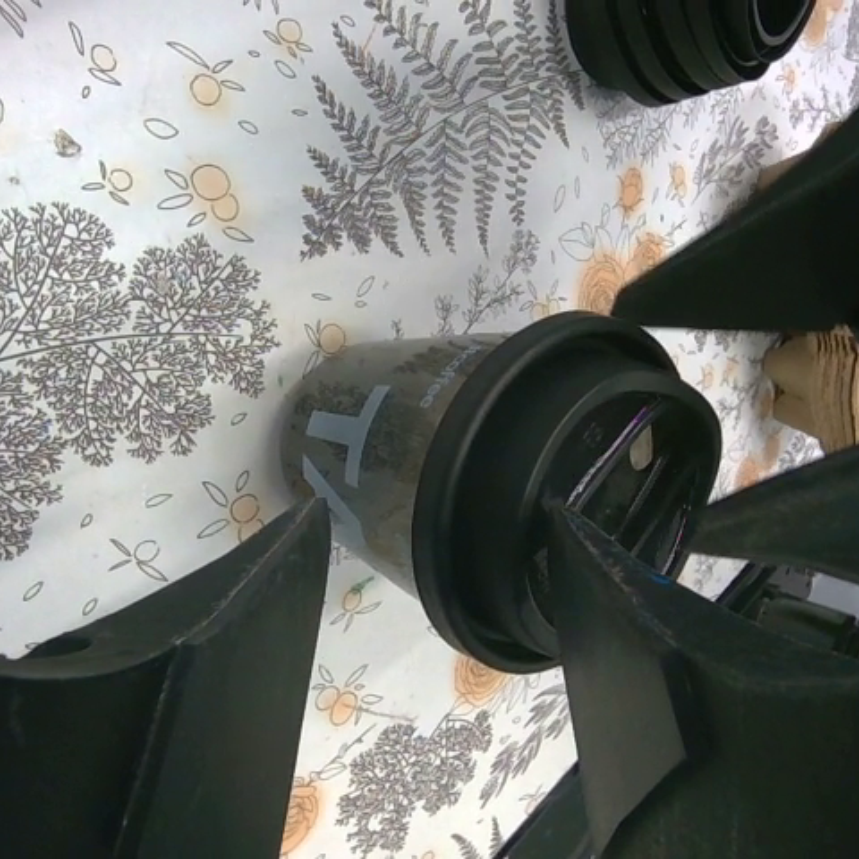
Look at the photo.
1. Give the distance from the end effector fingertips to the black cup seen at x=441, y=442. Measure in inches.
I'd put it at 0.7in.
